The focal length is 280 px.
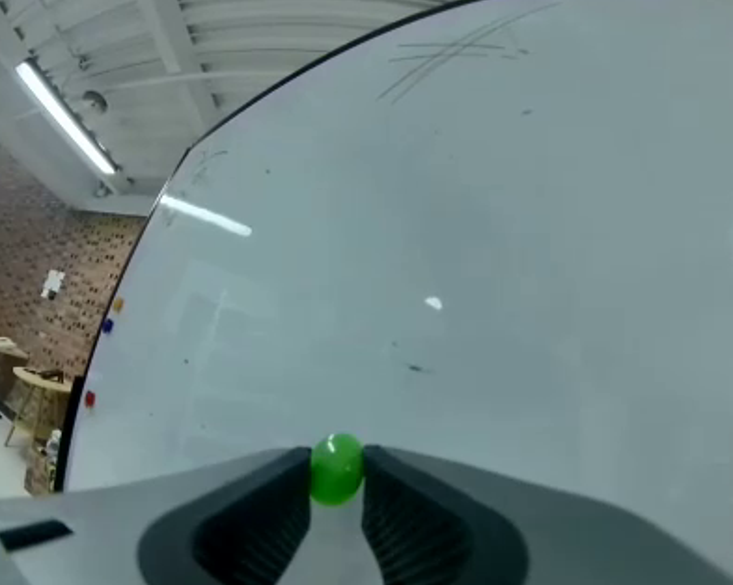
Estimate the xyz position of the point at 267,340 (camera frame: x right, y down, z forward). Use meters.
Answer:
(-0.064, 0.031, 0.175)

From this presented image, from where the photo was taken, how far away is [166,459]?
0.176m

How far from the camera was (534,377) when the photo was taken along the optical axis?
0.102 metres

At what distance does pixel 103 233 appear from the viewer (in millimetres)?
2460

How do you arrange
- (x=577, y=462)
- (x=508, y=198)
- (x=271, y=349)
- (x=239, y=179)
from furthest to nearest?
(x=239, y=179)
(x=271, y=349)
(x=508, y=198)
(x=577, y=462)

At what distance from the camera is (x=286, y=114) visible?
1.087 ft

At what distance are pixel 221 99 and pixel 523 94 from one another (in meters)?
2.276

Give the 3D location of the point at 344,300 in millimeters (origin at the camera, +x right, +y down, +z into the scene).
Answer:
(-13, 5, 159)

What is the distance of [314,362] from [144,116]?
285.6 cm

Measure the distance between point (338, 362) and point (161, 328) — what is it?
0.781 feet

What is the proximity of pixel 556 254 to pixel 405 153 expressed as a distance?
121mm

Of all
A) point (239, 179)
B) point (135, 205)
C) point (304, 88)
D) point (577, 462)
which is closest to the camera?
point (577, 462)

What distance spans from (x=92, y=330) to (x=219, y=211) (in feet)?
10.562

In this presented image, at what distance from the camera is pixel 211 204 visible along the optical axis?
32.2 cm

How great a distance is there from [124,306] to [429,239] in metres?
0.486

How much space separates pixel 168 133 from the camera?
6.356ft

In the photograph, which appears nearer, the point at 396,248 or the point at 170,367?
the point at 396,248

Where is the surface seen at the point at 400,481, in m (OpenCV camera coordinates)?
(0.012, 0.060, 0.080)

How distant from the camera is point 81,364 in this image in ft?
6.493

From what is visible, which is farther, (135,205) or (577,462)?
(135,205)

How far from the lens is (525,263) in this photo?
4.78 inches

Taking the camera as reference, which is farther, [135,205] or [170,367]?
[135,205]

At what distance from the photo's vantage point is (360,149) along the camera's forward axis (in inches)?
8.41
